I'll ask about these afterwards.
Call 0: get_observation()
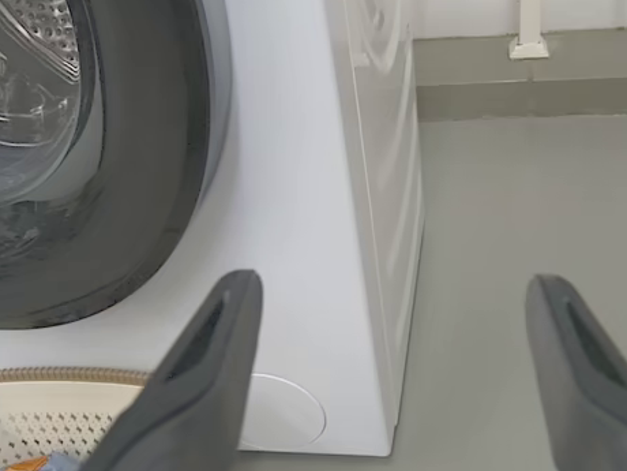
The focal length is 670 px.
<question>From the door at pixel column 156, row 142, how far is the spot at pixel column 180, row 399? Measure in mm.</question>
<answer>355</answer>
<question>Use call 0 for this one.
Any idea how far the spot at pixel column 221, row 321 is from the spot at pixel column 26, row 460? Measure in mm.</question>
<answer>665</answer>
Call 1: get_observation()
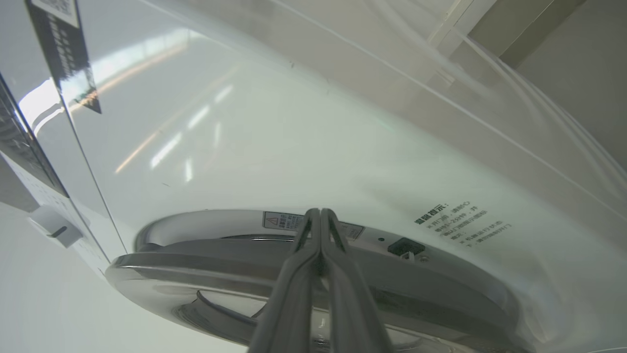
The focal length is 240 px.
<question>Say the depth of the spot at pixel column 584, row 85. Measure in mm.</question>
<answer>549</answer>
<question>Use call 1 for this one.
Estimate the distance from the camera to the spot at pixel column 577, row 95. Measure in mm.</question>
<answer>555</answer>
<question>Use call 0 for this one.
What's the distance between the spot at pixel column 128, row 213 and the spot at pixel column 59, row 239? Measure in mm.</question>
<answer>69</answer>
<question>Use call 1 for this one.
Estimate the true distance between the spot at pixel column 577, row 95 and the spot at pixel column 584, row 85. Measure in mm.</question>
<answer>28</answer>
